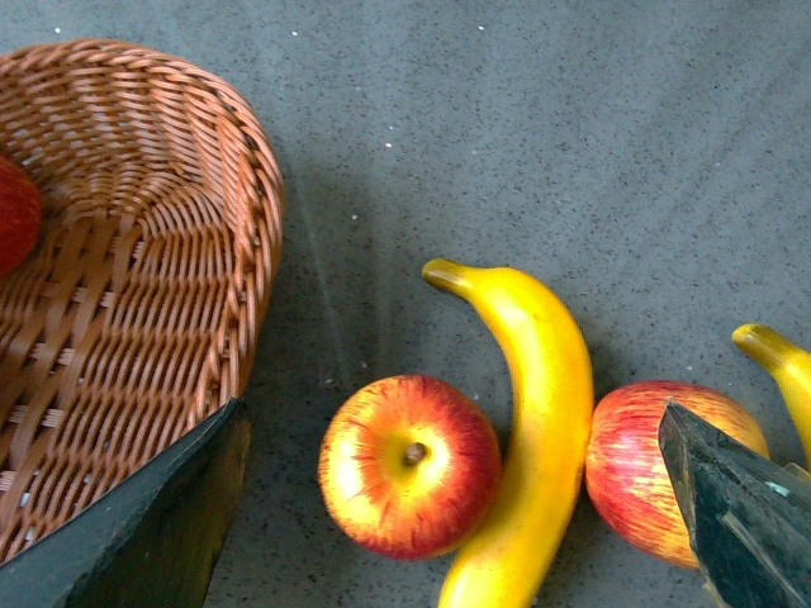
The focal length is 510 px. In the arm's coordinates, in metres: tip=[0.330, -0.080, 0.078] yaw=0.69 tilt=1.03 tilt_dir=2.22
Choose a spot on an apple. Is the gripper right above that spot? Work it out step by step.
Apple: at (409, 461)
Spot straight below the gripper: (406, 491)
Gap right in the picture ≈ 0.002 m
Gap up in the picture ≈ 0.012 m
Picture right, in the arm's axes = (cos(yaw), sin(yaw)) = (cos(0.69), sin(0.69)) = (0.771, 0.637)
Picture up, in the arm's axes = (-sin(yaw), cos(yaw)) = (-0.637, 0.771)
Move = gap right × picture right + gap up × picture up = 0.002 × (0.771, 0.637) + 0.012 × (-0.637, 0.771) = (-0.006, 0.011) m
Target = tip + move = (0.330, -0.080) + (-0.006, 0.011) = (0.324, -0.069) m
Length of the move = √((-0.006)² + 0.011²) = 0.013 m
Lined up (within 0.02 m)? 0.013 < 0.02, so yes
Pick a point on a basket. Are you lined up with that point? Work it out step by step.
Basket: at (133, 309)
Spot straight below the gripper: (406, 491)
Gap right in the picture ≈ -0.138 m
Gap up in the picture ≈ 0.092 m
Picture right, in the arm's axes = (cos(yaw), sin(yaw)) = (cos(0.69), sin(0.69)) = (0.771, 0.637)
Picture up, in the arm's axes = (-sin(yaw), cos(yaw)) = (-0.637, 0.771)
Move = gap right × picture right + gap up × picture up = -0.138 × (0.771, 0.637) + 0.092 × (-0.637, 0.771) = (-0.165, -0.017) m
Target = tip + move = (0.330, -0.080) + (-0.165, -0.017) = (0.165, -0.097) m
Length of the move = √((-0.165)² + (-0.017)²) = 0.166 m
Lined up (within 0.02 m)? 0.166 ≥ 0.02, so no
